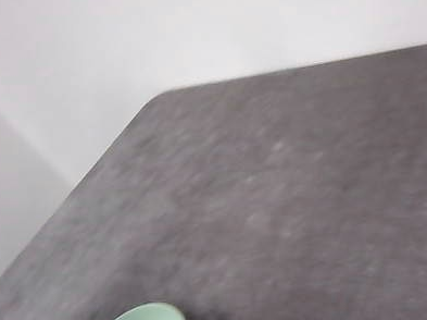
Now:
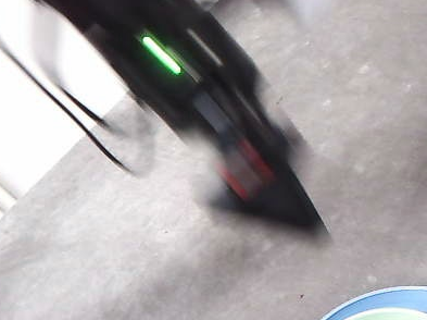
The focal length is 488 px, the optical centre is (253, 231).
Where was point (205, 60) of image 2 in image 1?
moved
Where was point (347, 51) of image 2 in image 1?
[261, 133]
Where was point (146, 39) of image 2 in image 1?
moved
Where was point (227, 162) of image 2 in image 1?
moved
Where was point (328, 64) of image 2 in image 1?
[247, 146]
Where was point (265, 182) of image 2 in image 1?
moved
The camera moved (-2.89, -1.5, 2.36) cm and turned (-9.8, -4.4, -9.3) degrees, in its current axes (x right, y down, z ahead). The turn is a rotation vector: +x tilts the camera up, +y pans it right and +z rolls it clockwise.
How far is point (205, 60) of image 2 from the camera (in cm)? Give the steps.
Same point in image 1: it moved, so can't triangulate
Depth by eye ~ 24.5 cm
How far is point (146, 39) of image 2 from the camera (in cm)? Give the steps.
Same point in image 1: it moved, so can't triangulate
Depth by eye ~ 23.8 cm
